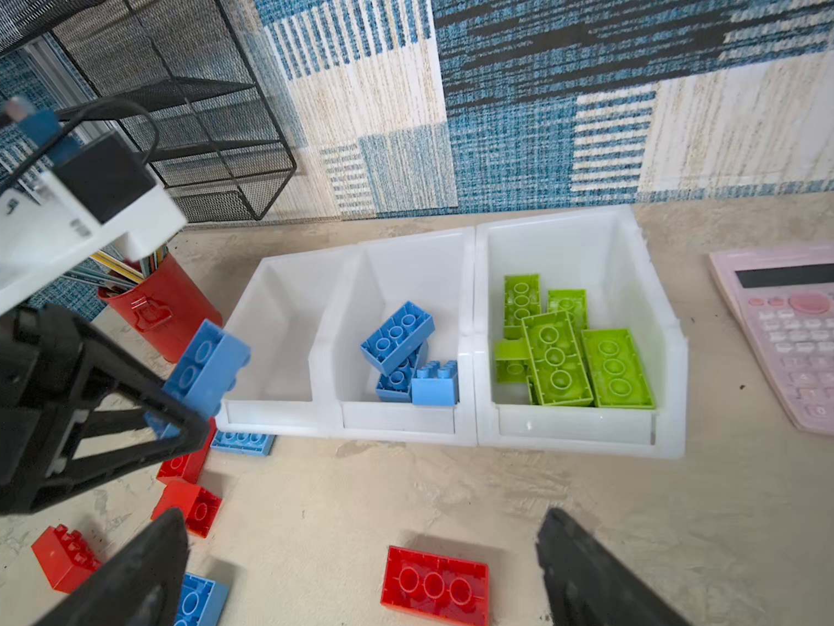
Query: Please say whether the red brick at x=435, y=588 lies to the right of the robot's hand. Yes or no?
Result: yes
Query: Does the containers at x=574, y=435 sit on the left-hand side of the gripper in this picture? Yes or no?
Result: no
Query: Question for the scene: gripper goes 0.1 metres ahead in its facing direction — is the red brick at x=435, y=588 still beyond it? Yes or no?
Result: no
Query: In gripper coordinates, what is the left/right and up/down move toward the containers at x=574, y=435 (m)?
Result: 0.140 metres right, 0.082 metres down
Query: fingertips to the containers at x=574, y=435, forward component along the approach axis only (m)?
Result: 0.124 metres
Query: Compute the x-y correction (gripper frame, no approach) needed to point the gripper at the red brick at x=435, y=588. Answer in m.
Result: 0.046 metres right, 0.152 metres down
